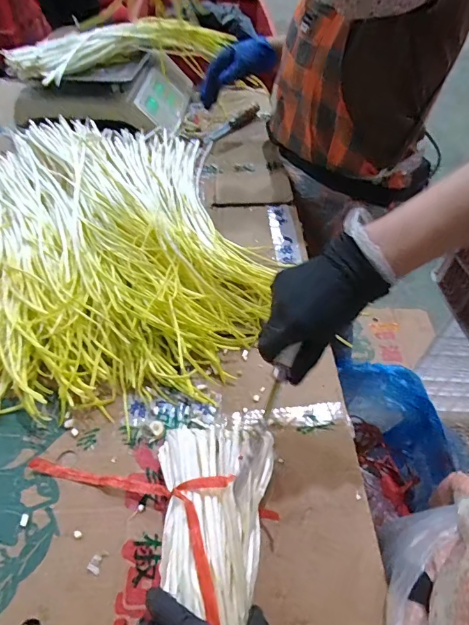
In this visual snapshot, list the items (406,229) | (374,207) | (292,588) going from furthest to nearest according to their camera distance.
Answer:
(374,207)
(292,588)
(406,229)

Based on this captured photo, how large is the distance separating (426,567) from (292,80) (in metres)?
0.72

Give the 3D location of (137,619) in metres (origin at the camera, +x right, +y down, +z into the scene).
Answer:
(-0.083, 0.263, 0.350)

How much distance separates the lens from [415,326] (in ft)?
5.57

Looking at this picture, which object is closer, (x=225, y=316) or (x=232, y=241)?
(x=225, y=316)

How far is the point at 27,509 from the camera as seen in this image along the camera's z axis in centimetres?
40.5

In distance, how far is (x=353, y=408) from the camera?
4.188 feet

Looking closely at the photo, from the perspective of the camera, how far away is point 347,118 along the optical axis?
67.6 centimetres

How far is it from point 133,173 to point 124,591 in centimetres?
60.2

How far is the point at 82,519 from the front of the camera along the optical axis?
40.0cm

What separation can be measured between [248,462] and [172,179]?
54.6cm

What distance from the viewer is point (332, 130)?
711mm

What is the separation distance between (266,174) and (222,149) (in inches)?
5.20

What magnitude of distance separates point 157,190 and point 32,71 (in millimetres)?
323

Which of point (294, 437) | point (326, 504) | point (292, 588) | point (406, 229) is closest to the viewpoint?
point (406, 229)

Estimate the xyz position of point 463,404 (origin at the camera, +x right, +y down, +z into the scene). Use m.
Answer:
(0.777, 0.311, 1.396)

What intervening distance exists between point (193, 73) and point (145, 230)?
0.66 metres

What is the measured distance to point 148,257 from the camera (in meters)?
0.55

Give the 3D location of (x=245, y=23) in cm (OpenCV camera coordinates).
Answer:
(3.2, -88.4, 129.8)

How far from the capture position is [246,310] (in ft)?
1.88

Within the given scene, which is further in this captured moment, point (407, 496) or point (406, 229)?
point (407, 496)

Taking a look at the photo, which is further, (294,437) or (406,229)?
(294,437)

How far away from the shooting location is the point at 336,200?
30.54 inches
